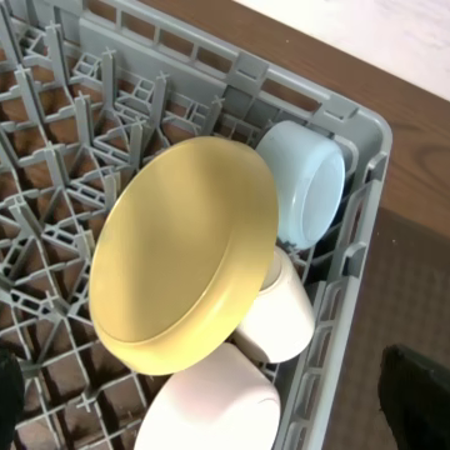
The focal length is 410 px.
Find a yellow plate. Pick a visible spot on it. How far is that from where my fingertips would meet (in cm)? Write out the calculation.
Where the fingertips would meet: at (192, 369), depth ~ 9.5 cm
Yellow plate: at (184, 254), depth ~ 26.2 cm
Forward = object depth - fingertip depth = 26.2 - 9.5 = 16.7 cm
Right of the fingertips ~ -0.7 cm
Down from the fingertips ~ -1.6 cm
Total distance = sqrt(forward**2 + right**2 + down**2) = sqrt(16.7**2 + (-0.7)**2 + (-1.6)**2) = 16.8 cm
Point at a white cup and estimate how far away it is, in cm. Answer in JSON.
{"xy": [273, 335], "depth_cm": 31.8}
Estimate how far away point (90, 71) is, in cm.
43.2
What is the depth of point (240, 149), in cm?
27.6
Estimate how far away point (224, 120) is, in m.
0.450
